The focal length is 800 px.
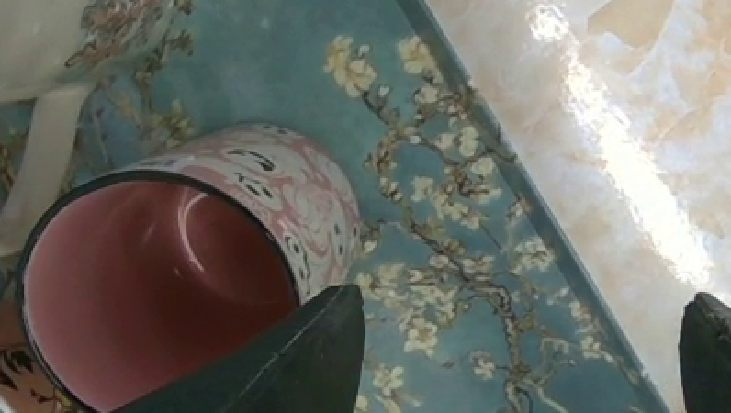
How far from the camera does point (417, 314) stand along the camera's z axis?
1.204 feet

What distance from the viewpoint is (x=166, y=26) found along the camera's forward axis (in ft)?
1.145

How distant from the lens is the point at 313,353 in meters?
0.117

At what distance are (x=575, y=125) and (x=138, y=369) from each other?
19.8cm

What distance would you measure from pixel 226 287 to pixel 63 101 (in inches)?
4.12

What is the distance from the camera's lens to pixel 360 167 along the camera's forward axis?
0.355 meters

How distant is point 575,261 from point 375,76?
0.119 metres

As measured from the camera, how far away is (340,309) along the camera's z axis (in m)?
0.136

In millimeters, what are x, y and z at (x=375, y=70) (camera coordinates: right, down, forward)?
(6, -58, 344)

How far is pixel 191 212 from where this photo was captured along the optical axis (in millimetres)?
366

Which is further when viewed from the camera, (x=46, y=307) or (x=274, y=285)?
(x=274, y=285)

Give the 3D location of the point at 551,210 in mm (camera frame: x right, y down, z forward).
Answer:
(84, 2, 351)

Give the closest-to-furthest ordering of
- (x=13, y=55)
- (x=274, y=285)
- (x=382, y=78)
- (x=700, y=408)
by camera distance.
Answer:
1. (x=700, y=408)
2. (x=13, y=55)
3. (x=382, y=78)
4. (x=274, y=285)

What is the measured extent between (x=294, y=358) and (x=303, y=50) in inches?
9.97

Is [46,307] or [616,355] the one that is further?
[616,355]

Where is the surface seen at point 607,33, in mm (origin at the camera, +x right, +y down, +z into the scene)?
(104, -74, 329)

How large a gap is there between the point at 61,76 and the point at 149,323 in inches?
3.71

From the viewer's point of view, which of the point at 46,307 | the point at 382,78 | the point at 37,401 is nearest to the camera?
the point at 46,307

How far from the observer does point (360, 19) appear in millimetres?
340

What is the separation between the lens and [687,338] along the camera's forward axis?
135 millimetres

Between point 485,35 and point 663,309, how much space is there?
150mm

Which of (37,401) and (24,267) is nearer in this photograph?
(24,267)

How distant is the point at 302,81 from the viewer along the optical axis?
1.151 ft
